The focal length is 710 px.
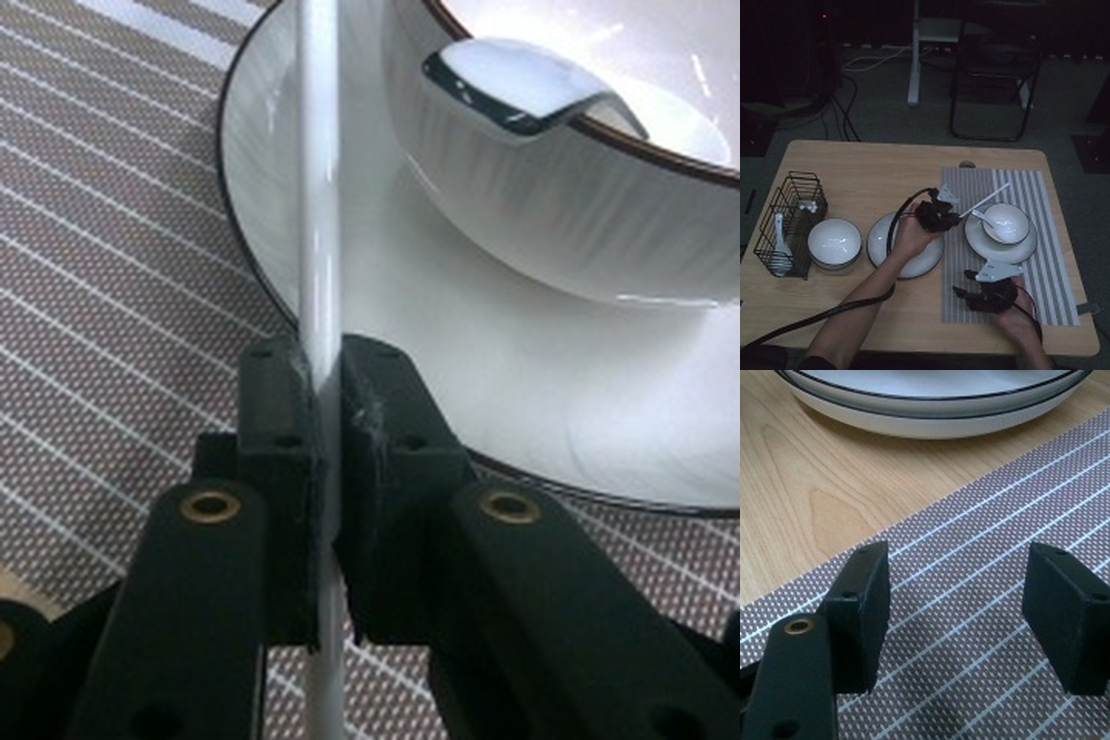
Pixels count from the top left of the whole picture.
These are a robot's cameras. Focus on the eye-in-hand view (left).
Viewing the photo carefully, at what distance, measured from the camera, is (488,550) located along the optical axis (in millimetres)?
69

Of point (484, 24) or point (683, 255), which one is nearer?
point (683, 255)

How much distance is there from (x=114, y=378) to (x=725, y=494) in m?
0.124

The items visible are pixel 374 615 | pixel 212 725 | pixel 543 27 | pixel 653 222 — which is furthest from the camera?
pixel 543 27

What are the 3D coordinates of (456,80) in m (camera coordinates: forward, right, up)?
(0.086, 0.010, 0.034)

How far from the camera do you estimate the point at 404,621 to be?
83 millimetres

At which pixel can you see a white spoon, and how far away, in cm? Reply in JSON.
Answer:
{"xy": [520, 82], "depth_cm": 8.9}

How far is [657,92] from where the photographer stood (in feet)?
0.602

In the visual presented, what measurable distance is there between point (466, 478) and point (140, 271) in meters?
0.118

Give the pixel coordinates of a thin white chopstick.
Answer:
(313, 212)

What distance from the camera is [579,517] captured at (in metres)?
0.161

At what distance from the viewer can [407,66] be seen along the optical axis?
0.440 feet

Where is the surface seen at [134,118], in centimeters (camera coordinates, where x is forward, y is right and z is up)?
(19.7, -6.8, 7.3)

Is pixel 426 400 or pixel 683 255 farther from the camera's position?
pixel 683 255

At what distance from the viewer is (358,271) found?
0.563 feet

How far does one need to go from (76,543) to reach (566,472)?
9.7 cm

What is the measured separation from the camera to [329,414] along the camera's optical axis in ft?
0.320

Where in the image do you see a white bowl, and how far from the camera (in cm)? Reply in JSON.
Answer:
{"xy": [705, 212], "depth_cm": 11.6}

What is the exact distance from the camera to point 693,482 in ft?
0.477

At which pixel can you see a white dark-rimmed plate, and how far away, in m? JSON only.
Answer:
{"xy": [575, 424], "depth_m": 0.161}

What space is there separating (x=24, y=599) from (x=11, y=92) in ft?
0.487
